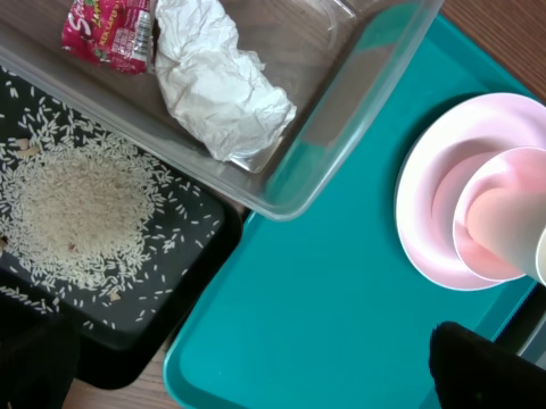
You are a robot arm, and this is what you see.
Prompt: Which is nearest the camera out of pixel (223, 302) and pixel (142, 142)?
Response: pixel (142, 142)

Prompt: Is the camera closer to pixel (39, 308) than to pixel (208, 73)? Answer yes or no.
Response: no

Prompt: If I'm looking through this camera, how far away is pixel (215, 328), in millimetres?
Response: Close to 342 millimetres.

Prompt: Could you estimate how far pixel (178, 74) is from the camera, in millimetres?
Response: I'd estimate 246 millimetres.

Prompt: How much is the distance from pixel (223, 302) to pixel (39, 308), in millimetres?
Response: roughly 157 millimetres

